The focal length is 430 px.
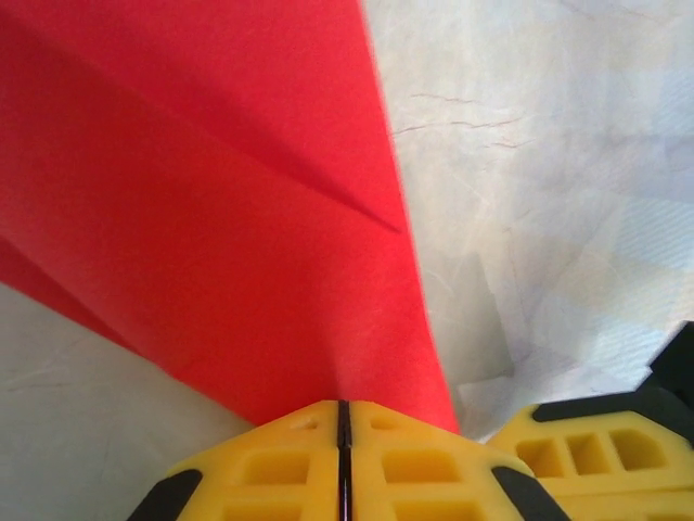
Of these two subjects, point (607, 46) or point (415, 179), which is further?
point (607, 46)

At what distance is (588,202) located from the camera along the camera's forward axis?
15.3 cm

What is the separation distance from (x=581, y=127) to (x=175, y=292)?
0.436 ft

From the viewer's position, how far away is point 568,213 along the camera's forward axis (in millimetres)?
146

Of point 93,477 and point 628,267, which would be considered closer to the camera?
point 93,477

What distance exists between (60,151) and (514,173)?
107mm

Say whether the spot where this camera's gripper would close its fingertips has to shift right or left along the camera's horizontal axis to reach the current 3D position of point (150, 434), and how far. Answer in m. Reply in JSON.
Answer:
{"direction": "left", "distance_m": 0.033}

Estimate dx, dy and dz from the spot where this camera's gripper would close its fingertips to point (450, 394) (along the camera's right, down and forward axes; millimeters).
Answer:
(32, 5, 36)

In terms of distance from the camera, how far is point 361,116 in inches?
3.12

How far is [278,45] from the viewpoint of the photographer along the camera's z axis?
0.07 meters

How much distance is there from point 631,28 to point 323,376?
150mm

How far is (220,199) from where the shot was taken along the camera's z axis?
0.07 metres

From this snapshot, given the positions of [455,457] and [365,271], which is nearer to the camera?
[455,457]

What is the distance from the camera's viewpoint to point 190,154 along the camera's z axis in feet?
0.20

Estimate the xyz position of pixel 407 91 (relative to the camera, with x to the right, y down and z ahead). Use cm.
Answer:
(1.4, -3.5, 8.7)

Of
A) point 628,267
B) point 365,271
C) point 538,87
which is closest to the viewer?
point 365,271

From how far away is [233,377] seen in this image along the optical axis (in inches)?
3.03

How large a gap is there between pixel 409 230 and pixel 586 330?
0.13 m

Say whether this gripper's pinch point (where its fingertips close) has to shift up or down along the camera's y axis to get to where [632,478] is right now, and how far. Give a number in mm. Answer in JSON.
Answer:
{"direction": "down", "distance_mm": 17}

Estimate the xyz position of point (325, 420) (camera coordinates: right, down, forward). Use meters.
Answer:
(-0.003, 0.029, 0.078)

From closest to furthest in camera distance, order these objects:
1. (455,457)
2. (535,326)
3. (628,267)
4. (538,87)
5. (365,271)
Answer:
(455,457)
(365,271)
(538,87)
(535,326)
(628,267)

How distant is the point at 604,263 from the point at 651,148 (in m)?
0.05

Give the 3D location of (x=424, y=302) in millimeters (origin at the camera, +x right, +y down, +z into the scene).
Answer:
(21, 10, 108)

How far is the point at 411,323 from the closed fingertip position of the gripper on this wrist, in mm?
28

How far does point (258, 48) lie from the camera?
6.5cm

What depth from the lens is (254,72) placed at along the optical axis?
0.212ft

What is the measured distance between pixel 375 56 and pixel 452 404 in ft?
0.33
